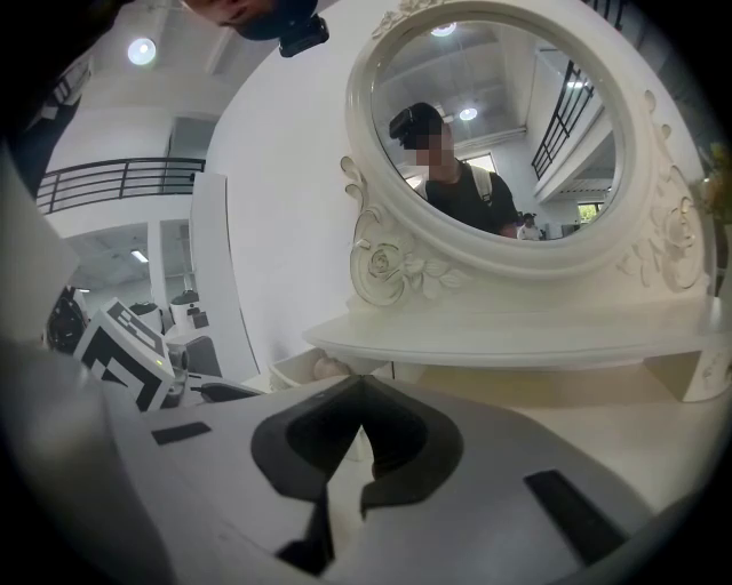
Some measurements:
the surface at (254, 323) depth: 95.7 centimeters.
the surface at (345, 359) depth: 24.9 centimeters.
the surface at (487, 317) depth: 21.0 centimeters.
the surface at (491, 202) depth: 19.5 centimeters.
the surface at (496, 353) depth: 12.5 centimeters.
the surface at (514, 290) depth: 19.0 centimeters.
